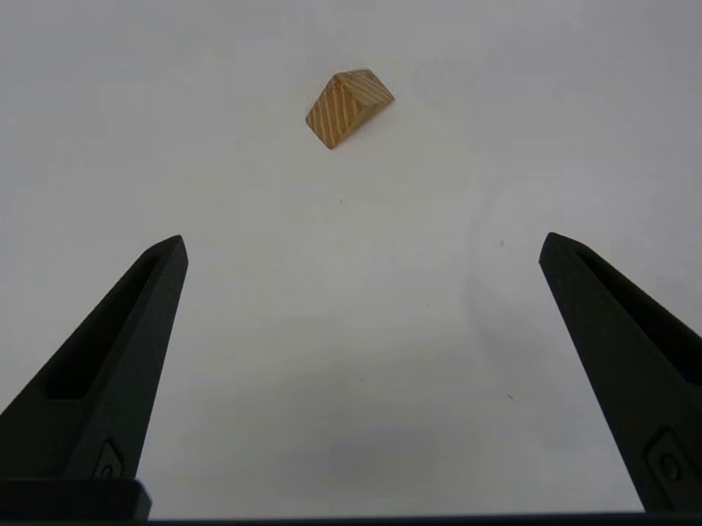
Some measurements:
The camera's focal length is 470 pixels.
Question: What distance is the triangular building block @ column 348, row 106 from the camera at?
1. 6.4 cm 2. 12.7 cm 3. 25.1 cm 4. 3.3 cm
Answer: 3

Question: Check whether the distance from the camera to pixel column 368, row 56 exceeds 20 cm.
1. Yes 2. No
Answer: 1

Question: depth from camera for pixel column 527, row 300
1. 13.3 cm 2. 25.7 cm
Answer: 2

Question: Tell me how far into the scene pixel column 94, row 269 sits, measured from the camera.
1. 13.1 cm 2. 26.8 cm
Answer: 2

